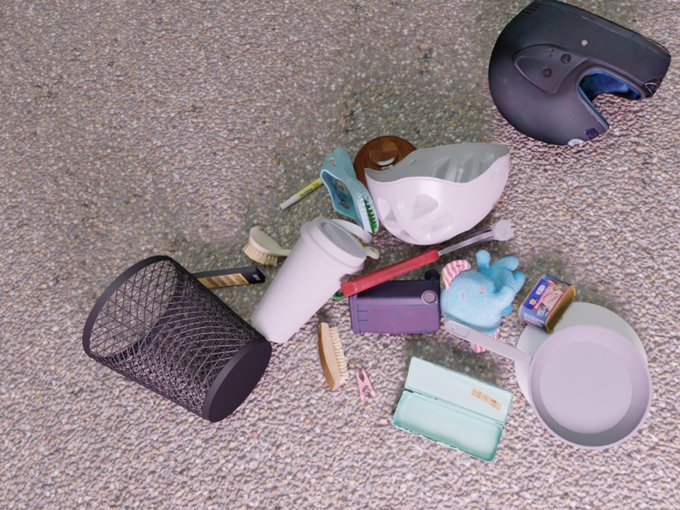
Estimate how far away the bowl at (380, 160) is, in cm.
131.4
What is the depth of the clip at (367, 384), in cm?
115.7
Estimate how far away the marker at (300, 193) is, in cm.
133.9
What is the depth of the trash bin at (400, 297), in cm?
116.5
